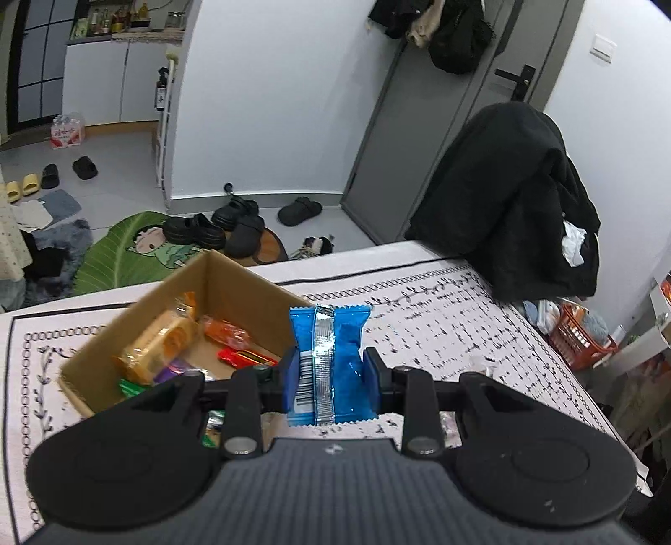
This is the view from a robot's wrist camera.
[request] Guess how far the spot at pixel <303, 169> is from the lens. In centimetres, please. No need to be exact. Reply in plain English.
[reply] The distance from the camera to the spot at pixel <303, 169> comes out to 143 centimeters.
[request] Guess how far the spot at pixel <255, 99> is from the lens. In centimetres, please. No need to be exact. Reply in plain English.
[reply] The distance from the camera to the spot at pixel <255, 99> comes out to 107 centimeters.
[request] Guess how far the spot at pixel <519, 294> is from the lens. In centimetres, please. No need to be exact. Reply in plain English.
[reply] The distance from the camera to the spot at pixel <519, 294> comes out to 53 centimeters.
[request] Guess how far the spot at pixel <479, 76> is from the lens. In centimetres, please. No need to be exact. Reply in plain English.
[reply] The distance from the camera to the spot at pixel <479, 76> comes out to 90 centimeters.
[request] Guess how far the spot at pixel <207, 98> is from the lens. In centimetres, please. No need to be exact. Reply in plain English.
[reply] The distance from the camera to the spot at pixel <207, 98> comes out to 97 centimeters.
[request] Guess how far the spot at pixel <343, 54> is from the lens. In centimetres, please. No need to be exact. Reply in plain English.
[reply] The distance from the camera to the spot at pixel <343, 54> comes out to 108 centimeters.
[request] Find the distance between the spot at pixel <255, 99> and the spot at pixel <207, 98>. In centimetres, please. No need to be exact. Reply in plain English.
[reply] The distance separating the spot at pixel <255, 99> and the spot at pixel <207, 98> is roughly 19 centimeters.
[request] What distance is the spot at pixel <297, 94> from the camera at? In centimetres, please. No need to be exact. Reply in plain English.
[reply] The spot at pixel <297, 94> lies at roughly 114 centimeters from the camera.
